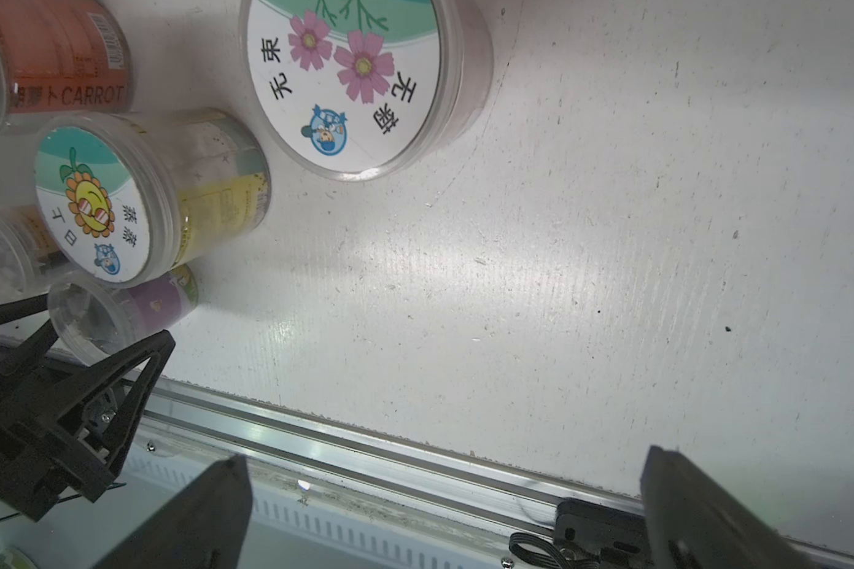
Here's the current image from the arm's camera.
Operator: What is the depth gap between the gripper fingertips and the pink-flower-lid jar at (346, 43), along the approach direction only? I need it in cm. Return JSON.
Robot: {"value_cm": 9.1}
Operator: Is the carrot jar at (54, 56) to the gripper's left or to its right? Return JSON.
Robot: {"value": "left"}
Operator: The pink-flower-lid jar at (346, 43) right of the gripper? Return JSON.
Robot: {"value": false}
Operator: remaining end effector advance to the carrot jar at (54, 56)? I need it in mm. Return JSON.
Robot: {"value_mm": 185}
